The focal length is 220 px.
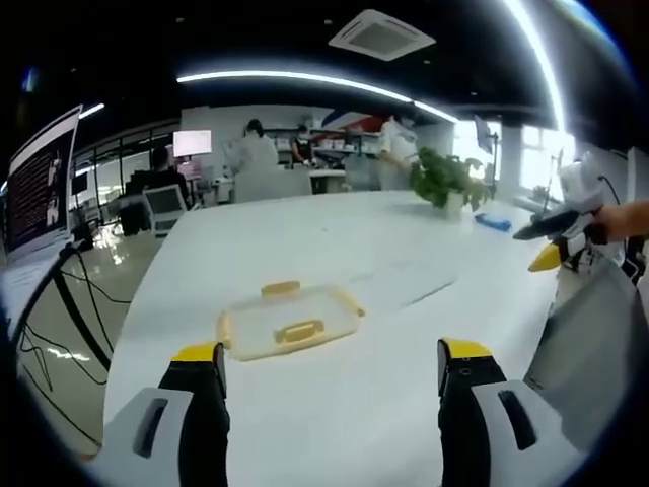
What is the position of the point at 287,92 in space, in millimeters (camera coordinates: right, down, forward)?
(-983, -3428, 3938)

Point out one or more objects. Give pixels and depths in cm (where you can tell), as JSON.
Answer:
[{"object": "white table", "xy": [335, 244], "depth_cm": 54.6}, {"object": "container", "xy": [291, 320]}]

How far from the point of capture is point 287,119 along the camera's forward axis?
4465mm

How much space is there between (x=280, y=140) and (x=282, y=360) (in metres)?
5.10

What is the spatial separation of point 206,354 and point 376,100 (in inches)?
230.08

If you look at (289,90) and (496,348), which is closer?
(496,348)

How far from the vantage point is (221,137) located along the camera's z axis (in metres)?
3.85

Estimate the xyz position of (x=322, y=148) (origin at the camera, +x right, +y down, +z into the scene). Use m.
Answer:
(-0.195, -2.373, 4.994)

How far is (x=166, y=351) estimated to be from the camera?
19.8cm

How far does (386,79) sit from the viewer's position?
3.24 meters

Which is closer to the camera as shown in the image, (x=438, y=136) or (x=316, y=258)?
(x=316, y=258)

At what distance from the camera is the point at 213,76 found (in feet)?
8.16

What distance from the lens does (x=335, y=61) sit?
2716 mm

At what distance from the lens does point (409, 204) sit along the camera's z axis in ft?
3.42

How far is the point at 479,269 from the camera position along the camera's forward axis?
0.41m

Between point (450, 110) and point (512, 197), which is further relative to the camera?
point (450, 110)

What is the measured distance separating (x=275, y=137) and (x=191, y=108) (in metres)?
2.21

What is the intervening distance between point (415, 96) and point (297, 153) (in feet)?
9.88
